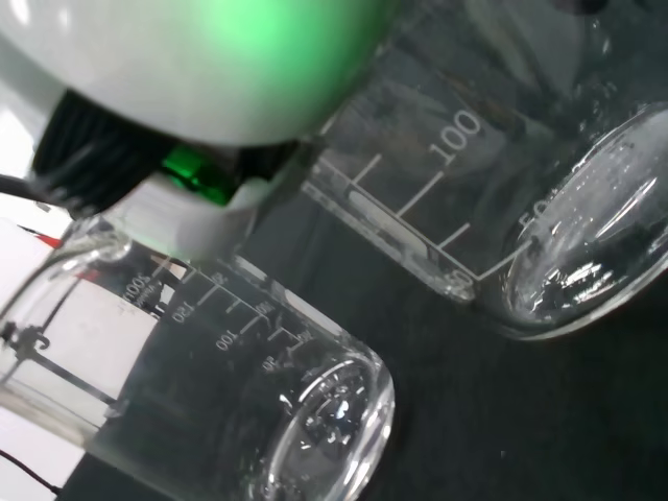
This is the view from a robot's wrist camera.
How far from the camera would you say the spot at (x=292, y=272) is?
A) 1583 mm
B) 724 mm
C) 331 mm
C)
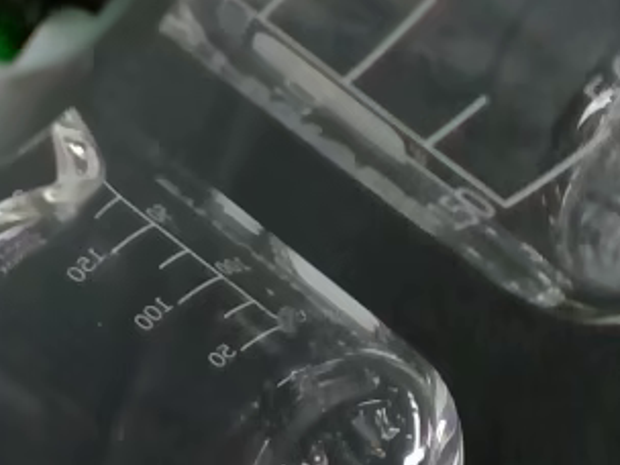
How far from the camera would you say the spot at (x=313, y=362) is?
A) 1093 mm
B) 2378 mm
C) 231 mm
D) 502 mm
C)
